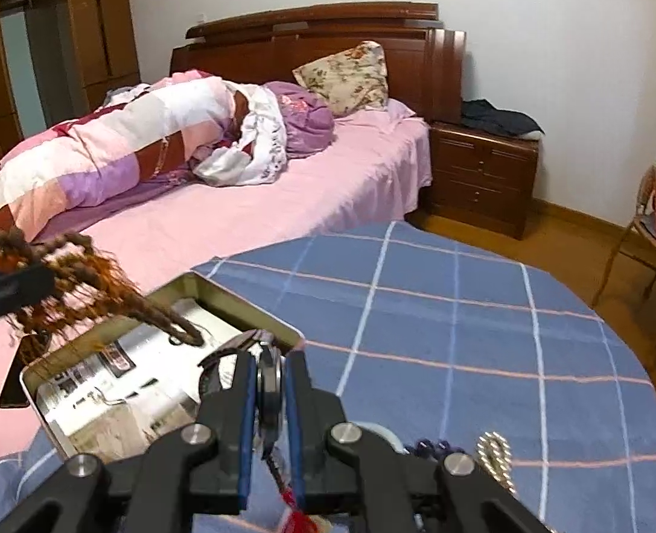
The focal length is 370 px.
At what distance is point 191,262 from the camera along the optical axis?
70.0 cm

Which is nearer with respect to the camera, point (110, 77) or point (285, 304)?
point (285, 304)

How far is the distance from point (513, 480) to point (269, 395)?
0.231 meters

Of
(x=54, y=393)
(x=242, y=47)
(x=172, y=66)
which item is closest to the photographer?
(x=54, y=393)

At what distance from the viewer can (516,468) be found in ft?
0.739

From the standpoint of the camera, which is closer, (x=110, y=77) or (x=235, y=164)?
(x=235, y=164)

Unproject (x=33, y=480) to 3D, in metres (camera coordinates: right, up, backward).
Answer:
(-0.210, -0.164, -0.174)

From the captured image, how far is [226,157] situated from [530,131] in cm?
140.8

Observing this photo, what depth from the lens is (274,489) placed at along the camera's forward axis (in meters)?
0.220

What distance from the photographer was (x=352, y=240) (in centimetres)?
46.5

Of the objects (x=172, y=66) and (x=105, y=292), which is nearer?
(x=105, y=292)

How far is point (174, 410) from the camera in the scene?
0.262 meters

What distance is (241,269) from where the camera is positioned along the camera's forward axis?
1.390ft

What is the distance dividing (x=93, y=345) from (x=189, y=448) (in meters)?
0.268

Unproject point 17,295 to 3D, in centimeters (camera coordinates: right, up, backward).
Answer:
(-13.4, -1.3, -11.9)

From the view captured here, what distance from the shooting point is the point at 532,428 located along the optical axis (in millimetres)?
252

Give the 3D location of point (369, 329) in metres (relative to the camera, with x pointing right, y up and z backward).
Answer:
(0.041, -0.060, -0.351)

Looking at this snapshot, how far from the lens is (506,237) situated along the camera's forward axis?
166.1cm

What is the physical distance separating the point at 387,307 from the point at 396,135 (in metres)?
1.256

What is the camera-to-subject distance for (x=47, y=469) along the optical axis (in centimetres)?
18.8

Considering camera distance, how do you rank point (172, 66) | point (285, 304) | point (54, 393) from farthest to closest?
point (172, 66)
point (285, 304)
point (54, 393)

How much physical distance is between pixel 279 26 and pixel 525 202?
169.4cm

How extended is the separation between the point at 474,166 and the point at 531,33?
2.730ft
